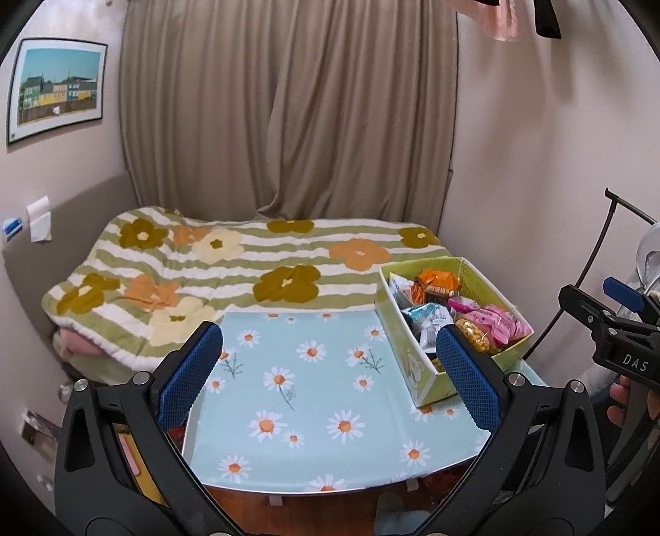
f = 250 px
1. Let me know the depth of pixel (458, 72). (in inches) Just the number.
46.6
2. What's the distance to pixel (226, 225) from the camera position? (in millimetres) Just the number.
1425
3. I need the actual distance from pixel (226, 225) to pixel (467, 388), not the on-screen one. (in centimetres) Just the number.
152.3
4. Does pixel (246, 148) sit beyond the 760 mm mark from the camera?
yes
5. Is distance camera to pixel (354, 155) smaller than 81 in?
yes
